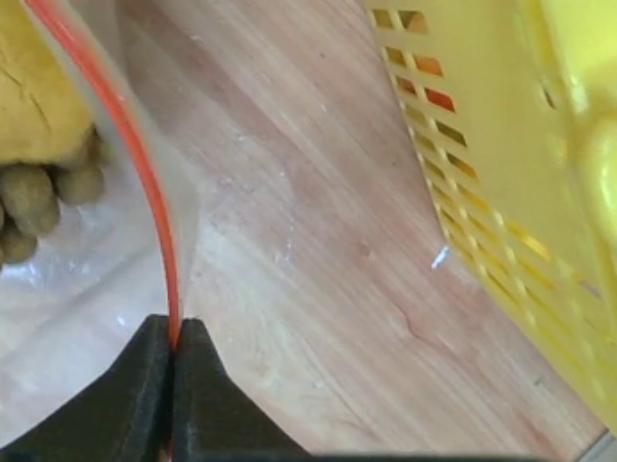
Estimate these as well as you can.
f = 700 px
Which is more close to camera, the spot at [113, 321] or the spot at [528, 325]?
spot at [528, 325]
For this image, determine the depth of the spot at [505, 236]. Give it in centimeters. Digits only.
27.7
In this picture, how far from the camera is the spot at [464, 439] in centimeters? Digits only.
44.2
